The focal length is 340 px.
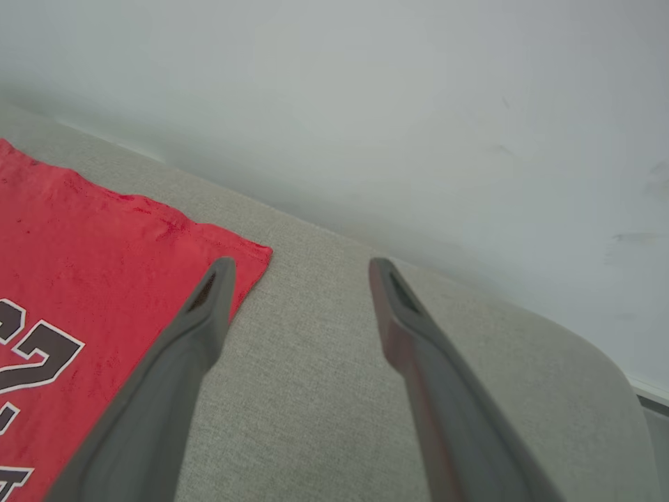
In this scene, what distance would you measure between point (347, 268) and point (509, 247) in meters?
0.29

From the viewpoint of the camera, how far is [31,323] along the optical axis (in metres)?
0.24

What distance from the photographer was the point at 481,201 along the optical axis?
48.0 centimetres

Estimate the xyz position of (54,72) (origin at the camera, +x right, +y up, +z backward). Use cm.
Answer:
(-48.1, 30.9, -52.1)

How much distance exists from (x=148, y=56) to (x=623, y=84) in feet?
1.87

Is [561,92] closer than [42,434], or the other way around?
[42,434]

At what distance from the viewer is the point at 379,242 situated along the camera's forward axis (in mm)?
589

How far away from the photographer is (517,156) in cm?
42.3

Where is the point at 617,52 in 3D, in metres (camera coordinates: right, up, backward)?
(0.262, 0.184, -0.327)

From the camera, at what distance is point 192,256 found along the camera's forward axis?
0.32 metres

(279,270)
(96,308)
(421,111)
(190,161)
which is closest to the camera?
(96,308)

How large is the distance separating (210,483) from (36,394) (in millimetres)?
140

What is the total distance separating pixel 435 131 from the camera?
0.43 metres

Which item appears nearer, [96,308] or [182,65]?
[96,308]

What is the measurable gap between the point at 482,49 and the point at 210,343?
1.310 feet

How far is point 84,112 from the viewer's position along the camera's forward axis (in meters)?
0.56

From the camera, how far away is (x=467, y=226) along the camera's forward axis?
1.691 feet
